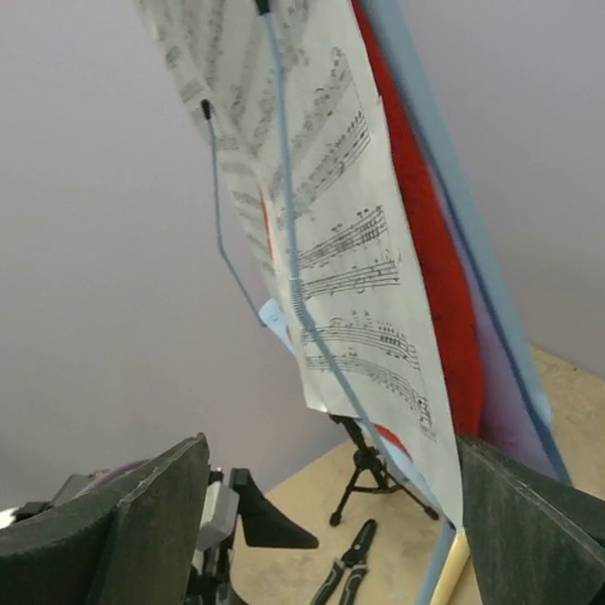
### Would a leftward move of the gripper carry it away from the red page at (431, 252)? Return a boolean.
True

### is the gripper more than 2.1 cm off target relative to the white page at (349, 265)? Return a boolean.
False

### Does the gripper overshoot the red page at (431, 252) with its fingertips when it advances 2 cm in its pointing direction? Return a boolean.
False

